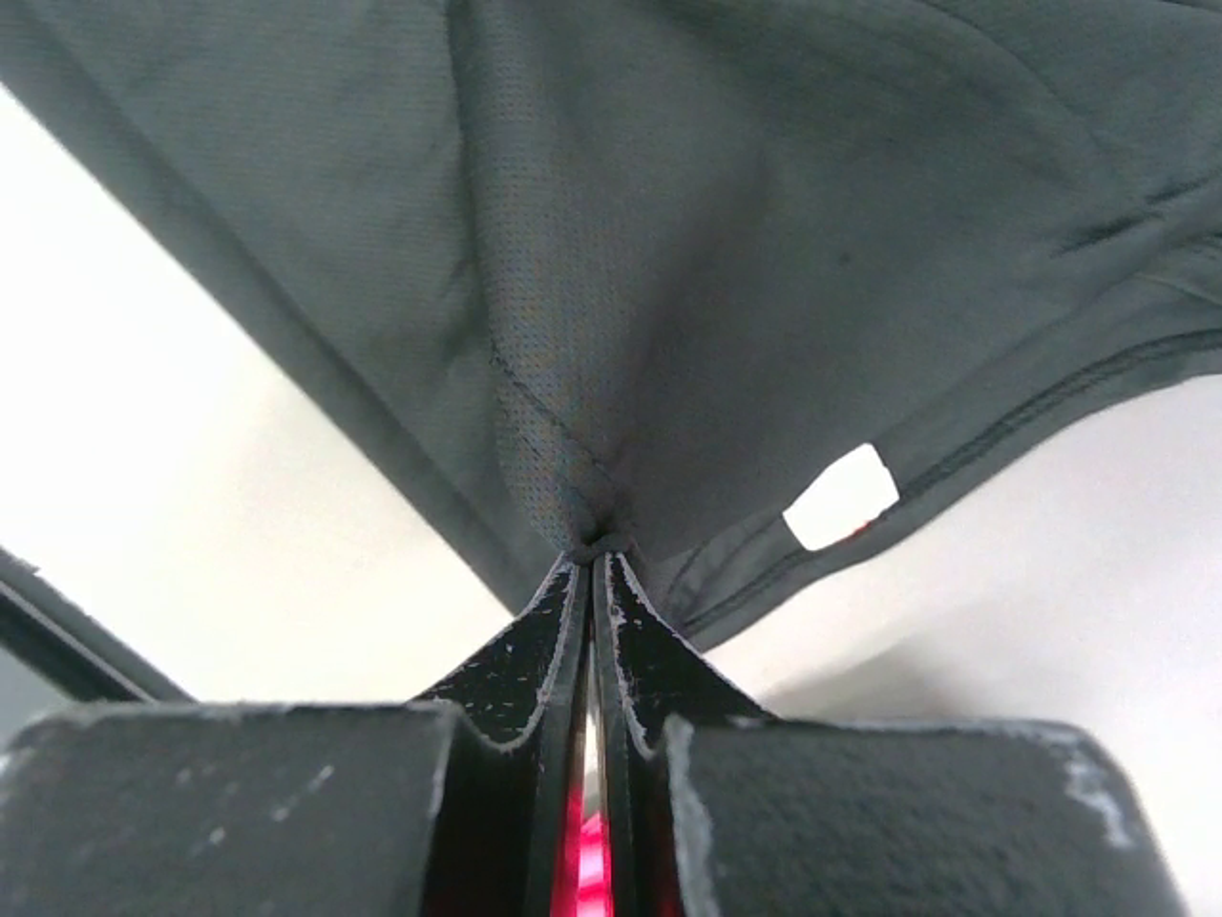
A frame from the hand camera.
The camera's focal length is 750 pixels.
What length does the small white tag have? (in centimetres) Round it.
Answer:
Looks like 3cm.
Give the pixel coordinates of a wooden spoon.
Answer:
I don't see the wooden spoon anywhere in the frame.
depth from camera for the black t-shirt at <669, 230>
(in centimetres) Round it.
Answer:
Its depth is about 18cm.
